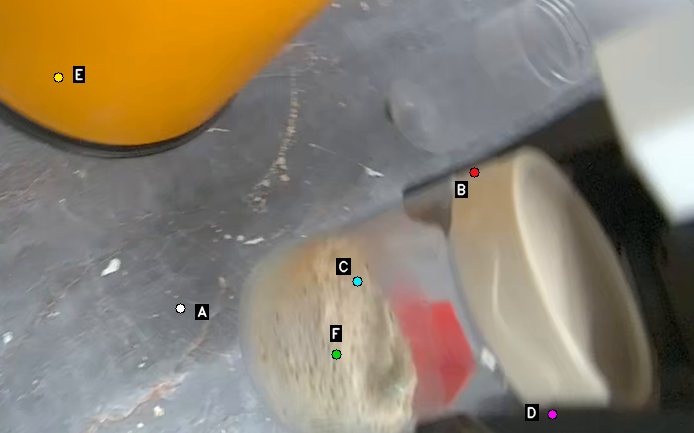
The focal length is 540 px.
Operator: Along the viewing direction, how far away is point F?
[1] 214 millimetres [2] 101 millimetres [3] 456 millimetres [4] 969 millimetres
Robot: 1
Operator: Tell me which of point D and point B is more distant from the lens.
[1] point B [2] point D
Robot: 1
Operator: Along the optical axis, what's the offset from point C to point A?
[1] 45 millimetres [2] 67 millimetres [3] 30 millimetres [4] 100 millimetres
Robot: 4
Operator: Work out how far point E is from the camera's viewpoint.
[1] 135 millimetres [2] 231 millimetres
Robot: 2
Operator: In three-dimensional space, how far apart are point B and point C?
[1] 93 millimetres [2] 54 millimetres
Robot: 2
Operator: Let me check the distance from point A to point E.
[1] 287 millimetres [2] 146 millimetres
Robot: 2
